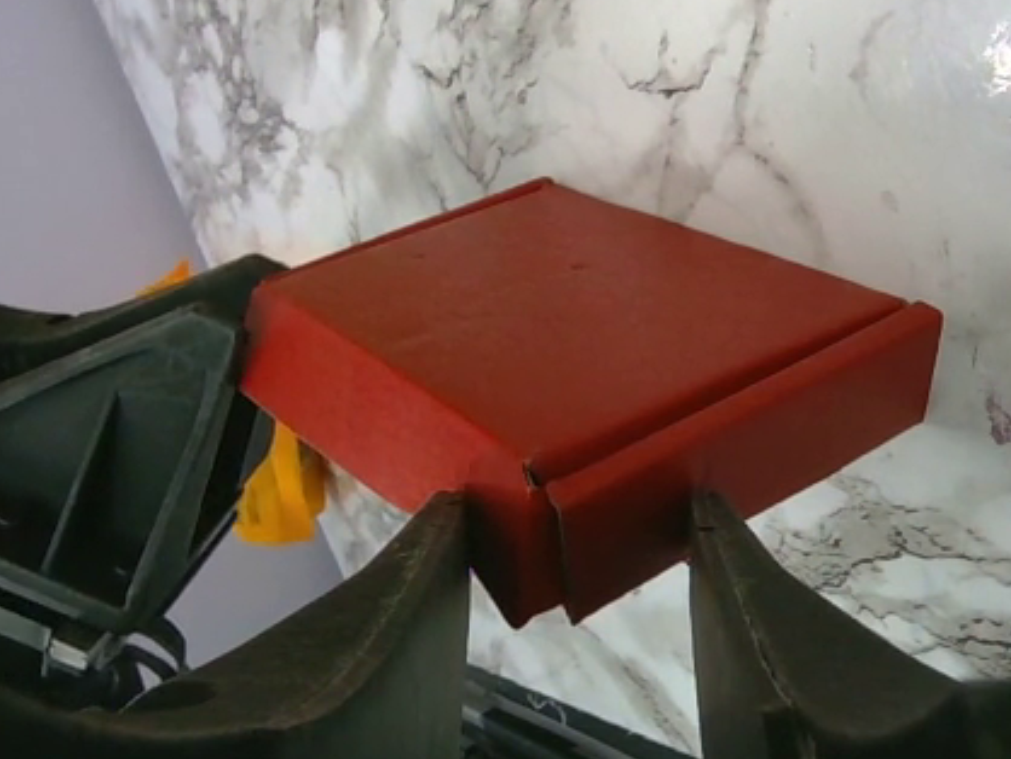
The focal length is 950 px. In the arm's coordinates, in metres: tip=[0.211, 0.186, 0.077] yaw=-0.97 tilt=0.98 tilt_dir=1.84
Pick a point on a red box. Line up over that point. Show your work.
Red box: pixel (574, 361)
Where the gripper would land: (884, 374)
Error right in the picture ~ -0.020 m
Error up in the picture ~ 0.014 m
Picture right, in the arm's axes = (cos(yaw), sin(yaw)) = (cos(-0.97), sin(-0.97)) = (0.565, -0.825)
Picture up, in the arm's axes = (-sin(yaw), cos(yaw)) = (0.825, 0.565)
Move = error right * picture right + error up * picture up = -0.020 * (0.565, -0.825) + 0.014 * (0.825, 0.565) = (0.000, 0.024) m
Target = tip + move = (0.211, 0.186) + (0.000, 0.024) = (0.211, 0.210) m
Length of the move = sqrt(0.000**2 + 0.024**2) = 0.024 m
Lined up before moving (within 0.02 m)? 0.024 >= 0.02, so no
